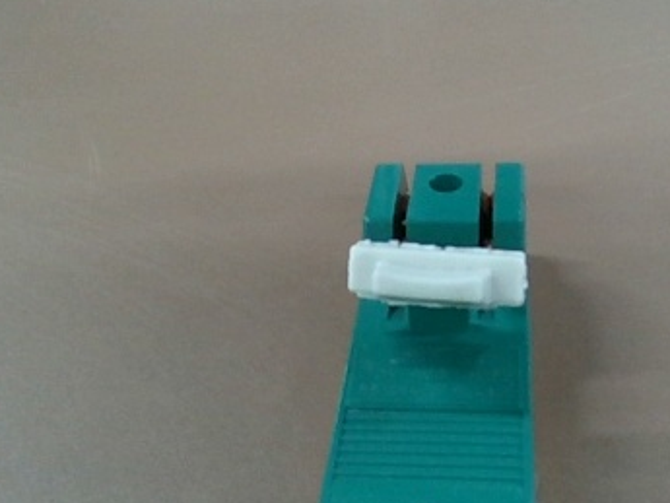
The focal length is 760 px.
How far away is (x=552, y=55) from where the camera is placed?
1.193 ft

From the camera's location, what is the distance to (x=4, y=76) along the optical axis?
42.1cm

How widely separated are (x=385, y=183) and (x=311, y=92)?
0.564 ft

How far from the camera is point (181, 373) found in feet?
0.73

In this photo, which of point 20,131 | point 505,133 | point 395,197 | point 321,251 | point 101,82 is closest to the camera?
point 395,197

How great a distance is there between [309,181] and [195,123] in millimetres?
79

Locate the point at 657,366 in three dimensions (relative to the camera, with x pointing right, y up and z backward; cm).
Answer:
(8.9, -3.1, -19.8)

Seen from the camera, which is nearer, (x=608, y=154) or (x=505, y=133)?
(x=608, y=154)

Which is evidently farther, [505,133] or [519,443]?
[505,133]

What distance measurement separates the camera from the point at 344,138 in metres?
0.32

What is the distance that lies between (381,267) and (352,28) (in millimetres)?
287

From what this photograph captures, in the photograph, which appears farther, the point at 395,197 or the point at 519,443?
the point at 395,197

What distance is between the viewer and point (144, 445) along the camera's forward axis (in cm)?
20.4

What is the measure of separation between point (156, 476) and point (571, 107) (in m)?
0.23

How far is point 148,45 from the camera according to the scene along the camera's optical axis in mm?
430

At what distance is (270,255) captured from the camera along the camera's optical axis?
0.26 metres

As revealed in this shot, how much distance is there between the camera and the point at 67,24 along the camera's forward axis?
18.59 inches

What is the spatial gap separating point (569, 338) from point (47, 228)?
0.20 metres

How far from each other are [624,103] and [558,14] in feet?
0.34

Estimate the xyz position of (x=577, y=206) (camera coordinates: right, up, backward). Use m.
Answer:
(0.086, 0.016, -0.263)

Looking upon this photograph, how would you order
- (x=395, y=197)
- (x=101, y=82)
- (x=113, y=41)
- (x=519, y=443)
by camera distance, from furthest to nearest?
(x=113, y=41) > (x=101, y=82) > (x=395, y=197) > (x=519, y=443)

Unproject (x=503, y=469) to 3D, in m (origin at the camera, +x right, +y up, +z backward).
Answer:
(0.034, -0.044, -0.145)

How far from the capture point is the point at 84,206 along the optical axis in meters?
0.31
